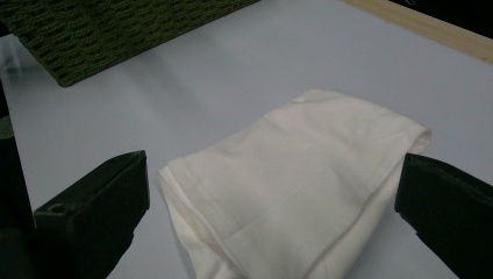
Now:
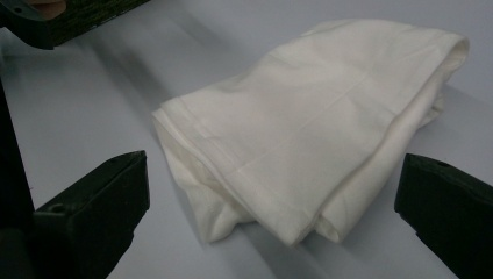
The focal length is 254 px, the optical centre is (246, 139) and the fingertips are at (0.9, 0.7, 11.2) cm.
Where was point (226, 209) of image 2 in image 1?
[223, 268]
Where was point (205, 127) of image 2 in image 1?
[206, 189]
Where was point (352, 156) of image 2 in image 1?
[334, 227]
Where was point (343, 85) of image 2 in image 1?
[328, 156]
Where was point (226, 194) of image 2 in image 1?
[224, 255]
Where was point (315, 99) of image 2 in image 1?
[304, 167]
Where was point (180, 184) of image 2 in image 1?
[183, 242]
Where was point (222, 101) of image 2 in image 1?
[222, 164]
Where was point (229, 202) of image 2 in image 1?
[227, 262]
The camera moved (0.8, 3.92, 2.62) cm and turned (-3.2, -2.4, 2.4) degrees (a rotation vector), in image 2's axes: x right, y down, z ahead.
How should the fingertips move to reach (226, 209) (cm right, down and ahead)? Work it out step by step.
Same point in image 1: (223, 268)
Lens distortion: small
Corrected for the turn = (223, 268) rotated by (3.2, 2.4, -2.4) degrees = (239, 251)
Shift in y = 251 - 209 = 42 px
Pixels from centre = 251 - 139 = 112 px
Depth = (focal length × move down - pixels from centre × move ahead) / shift = (254 × 3.92 - 112 × 2.62) / 42 = (995.68 - 293.44) / 42 = 702.24 / 42 = 16.7 cm
Right of the camera = (x - centre x) × depth / focal length = (226 - 246) × 16.7 / 254 = -1.3 cm
Down from the camera = (y - centre y) × depth / focal length = (209 - 139) × 16.7 / 254 = 4.6 cm
Offset = (right, down, depth) - fingertips = (-1.3, 4.6, 16.7) - (0.9, 0.7, 11.2) = (-2.2, 3.9, 5.5) cm
Is that point where the fingertips would close? no
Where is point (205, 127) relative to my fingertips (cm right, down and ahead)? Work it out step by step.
Same point in image 1: (206, 189)
Lens distortion: small
Corrected for the turn = (206, 189) rotated by (3.2, 2.4, -2.4) degrees = (219, 176)
Shift in y = 176 - 127 = 49 px
Pixels from centre = 176 - 139 = 37 px
Depth = (focal length × move down - pixels from centre × move ahead) / shift = (254 × 3.92 - 37 × 2.62) / 49 = (995.68 - 96.94) / 49 = 898.74 / 49 = 18.3 cm
Right of the camera = (x - centre x) × depth / focal length = (205 - 246) × 18.3 / 254 = -3.0 cm
Down from the camera = (y - centre y) × depth / focal length = (127 - 139) × 18.3 / 254 = -0.9 cm
Offset = (right, down, depth) - fingertips = (-3.0, -0.9, 18.3) - (0.9, 0.7, 11.2) = (-3.9, -1.6, 7.1) cm
Is that point where the fingertips would close? no
